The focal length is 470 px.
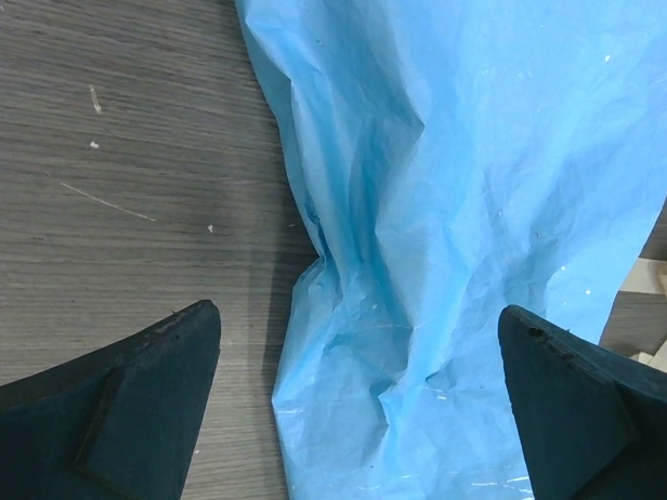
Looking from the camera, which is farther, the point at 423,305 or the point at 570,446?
the point at 423,305

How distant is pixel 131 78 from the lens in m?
0.19

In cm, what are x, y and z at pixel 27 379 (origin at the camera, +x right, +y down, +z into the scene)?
(-5.4, 2.3, 8.5)

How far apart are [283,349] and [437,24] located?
0.16m

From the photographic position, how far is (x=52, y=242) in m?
0.19

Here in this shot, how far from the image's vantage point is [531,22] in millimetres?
168

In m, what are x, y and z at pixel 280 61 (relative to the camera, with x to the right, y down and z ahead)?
(-0.018, -0.067, 0.168)

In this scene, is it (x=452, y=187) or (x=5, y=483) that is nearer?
(x=5, y=483)

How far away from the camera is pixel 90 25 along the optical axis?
0.18m

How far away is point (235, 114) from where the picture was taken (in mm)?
205

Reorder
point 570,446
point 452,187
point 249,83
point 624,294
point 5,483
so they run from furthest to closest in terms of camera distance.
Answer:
point 624,294, point 249,83, point 452,187, point 570,446, point 5,483

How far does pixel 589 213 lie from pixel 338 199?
107mm

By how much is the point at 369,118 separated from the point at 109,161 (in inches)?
4.16

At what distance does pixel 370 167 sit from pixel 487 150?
0.158ft

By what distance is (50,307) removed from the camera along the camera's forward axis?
0.20 meters

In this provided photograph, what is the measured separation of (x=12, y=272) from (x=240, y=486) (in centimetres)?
14.3

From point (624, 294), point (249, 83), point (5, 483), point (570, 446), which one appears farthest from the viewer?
point (624, 294)

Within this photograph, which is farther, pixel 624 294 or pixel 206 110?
pixel 624 294

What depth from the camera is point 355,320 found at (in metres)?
0.21

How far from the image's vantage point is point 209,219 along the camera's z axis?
20.9cm

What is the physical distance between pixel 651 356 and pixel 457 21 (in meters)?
0.29

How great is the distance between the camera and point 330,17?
0.16m

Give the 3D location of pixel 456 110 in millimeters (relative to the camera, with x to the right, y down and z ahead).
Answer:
(46, -52, 172)
